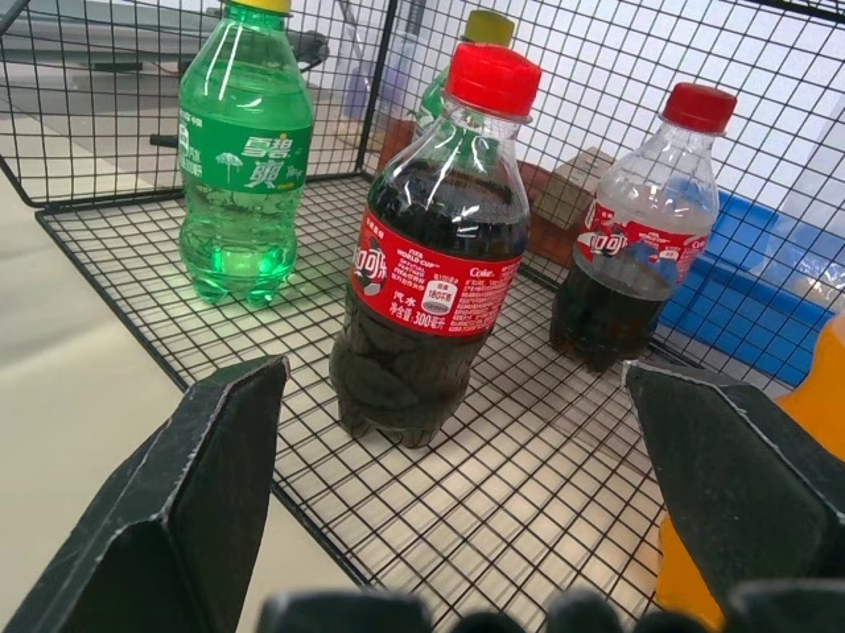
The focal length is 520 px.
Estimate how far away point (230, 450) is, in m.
0.071
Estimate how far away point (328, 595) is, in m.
0.045
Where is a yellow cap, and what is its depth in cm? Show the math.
Position in the image: (489, 27)
Edge pixels: (466, 23), (512, 32)
Size in pixels = sqrt((512 - 466)^2 + (32 - 23)^2) = 47 px
Real size ≈ 3.0 cm
Depth = focal length * real size / size in pixels = 520 * 3.0 / 47 = 33.2 cm
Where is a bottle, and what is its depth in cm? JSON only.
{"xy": [444, 227], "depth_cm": 17.8}
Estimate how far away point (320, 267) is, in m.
0.343
